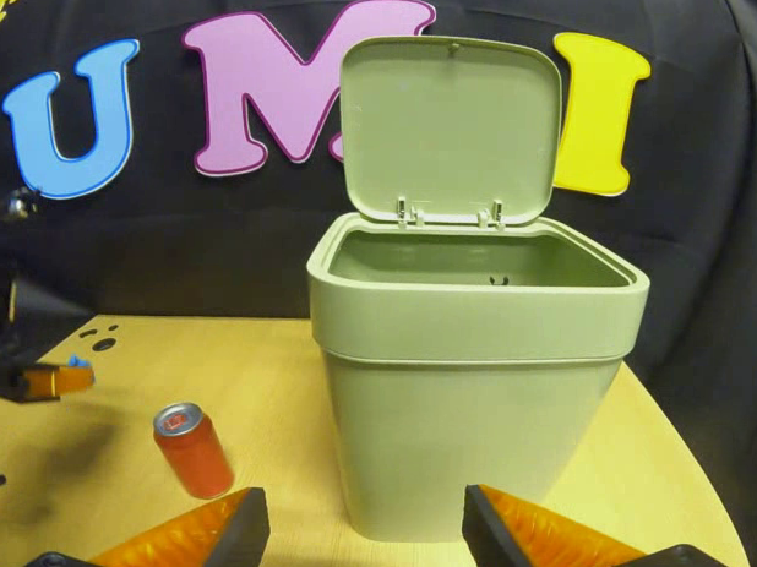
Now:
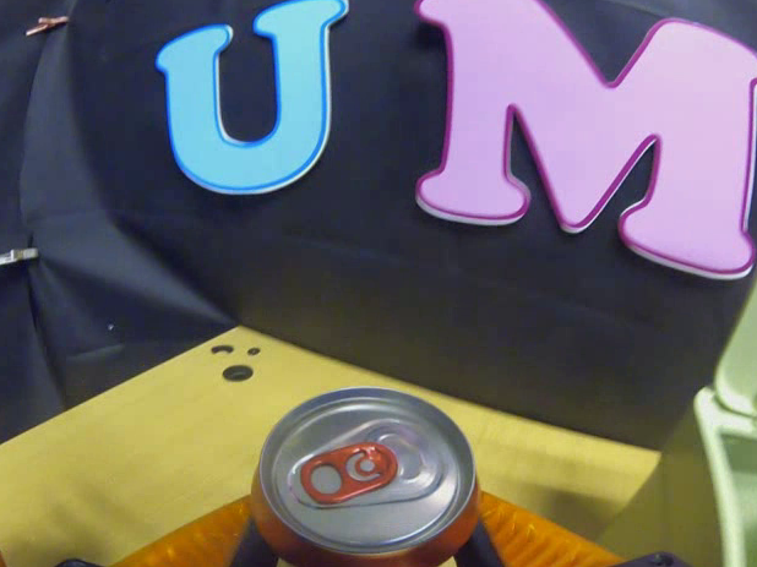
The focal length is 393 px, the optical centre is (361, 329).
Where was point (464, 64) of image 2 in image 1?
[213, 74]
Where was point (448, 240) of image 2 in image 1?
[224, 191]
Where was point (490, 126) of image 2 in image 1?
[234, 111]
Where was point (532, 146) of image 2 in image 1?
[261, 116]
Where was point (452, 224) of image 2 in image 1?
[223, 179]
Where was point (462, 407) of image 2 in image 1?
[277, 322]
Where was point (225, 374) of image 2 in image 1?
[95, 348]
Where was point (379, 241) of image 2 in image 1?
[176, 207]
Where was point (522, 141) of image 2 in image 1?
[255, 115]
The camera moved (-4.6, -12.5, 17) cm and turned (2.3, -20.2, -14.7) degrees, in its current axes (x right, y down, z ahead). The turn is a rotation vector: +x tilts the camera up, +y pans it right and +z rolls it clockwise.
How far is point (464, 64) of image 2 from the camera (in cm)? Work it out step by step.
Match in image 1: (213, 74)
Lens distortion: too large to triangulate
Depth by eye ≈ 28.3 cm
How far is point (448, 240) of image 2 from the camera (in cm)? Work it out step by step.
Match in image 1: (224, 191)
Lens distortion: too large to triangulate
Depth by eye ≈ 41.2 cm
